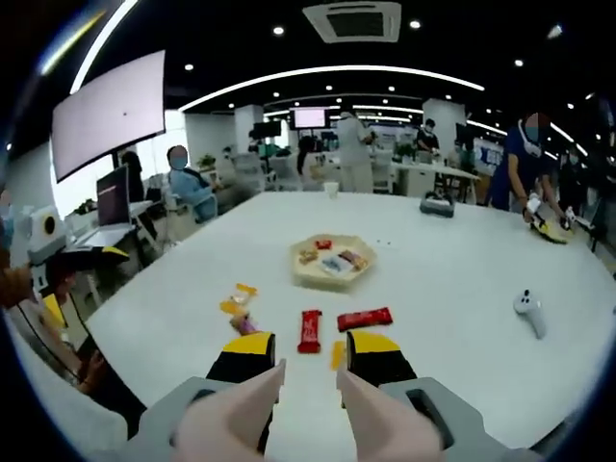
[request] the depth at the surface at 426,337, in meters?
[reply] It's about 0.276 meters away.
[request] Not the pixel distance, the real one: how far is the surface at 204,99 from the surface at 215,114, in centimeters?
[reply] Best guess: 128.0 centimeters.
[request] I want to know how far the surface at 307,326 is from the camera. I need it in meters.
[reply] I'd estimate 0.314 meters.
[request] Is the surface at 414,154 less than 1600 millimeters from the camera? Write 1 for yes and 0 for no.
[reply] 0
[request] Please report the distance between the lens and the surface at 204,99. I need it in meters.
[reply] That's 3.561 meters.
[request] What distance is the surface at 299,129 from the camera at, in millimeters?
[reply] 2739 millimeters, roughly.
